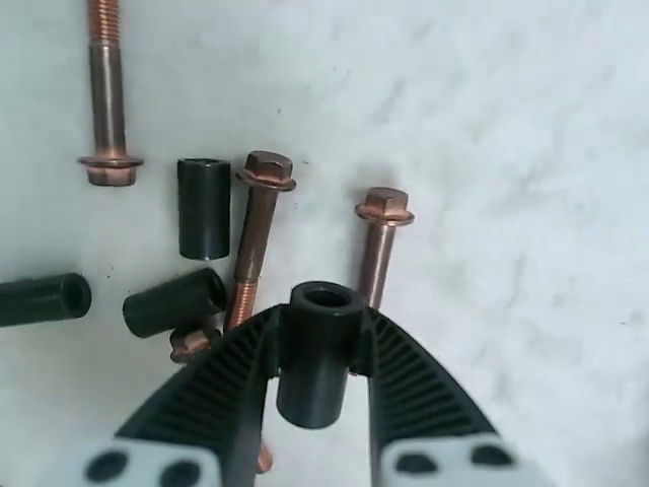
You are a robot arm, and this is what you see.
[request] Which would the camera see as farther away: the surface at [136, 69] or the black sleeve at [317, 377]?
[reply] Looks like the surface at [136, 69].
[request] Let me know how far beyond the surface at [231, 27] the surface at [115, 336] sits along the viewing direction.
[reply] That's about 4.0 cm.
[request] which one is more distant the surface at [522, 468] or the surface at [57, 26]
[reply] The surface at [57, 26] is the farther one.
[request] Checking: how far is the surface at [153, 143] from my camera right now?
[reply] 15.7 cm.
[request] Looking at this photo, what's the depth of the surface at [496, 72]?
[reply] 14.3 cm, roughly.
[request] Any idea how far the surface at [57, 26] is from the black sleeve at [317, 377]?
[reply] That's roughly 13.7 cm.
